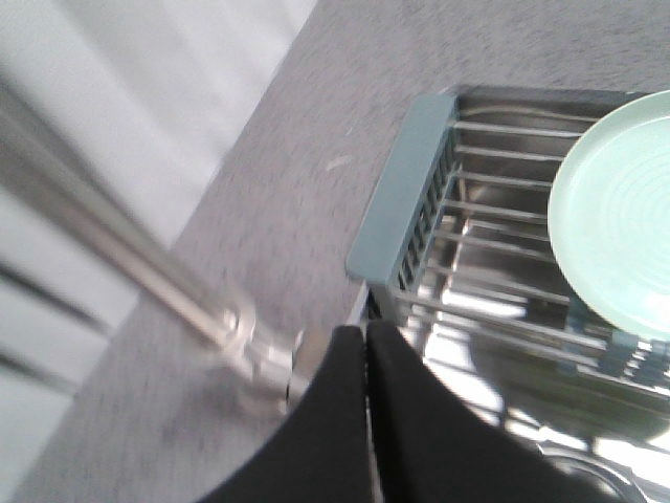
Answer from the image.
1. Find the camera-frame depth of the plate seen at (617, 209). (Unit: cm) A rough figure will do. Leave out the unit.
39
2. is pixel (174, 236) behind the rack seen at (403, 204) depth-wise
yep
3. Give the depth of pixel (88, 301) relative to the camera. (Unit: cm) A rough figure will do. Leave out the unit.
41
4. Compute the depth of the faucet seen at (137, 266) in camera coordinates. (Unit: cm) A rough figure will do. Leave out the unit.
22
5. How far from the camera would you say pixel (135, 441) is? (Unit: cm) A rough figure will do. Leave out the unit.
35
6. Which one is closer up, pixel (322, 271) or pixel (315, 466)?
pixel (315, 466)
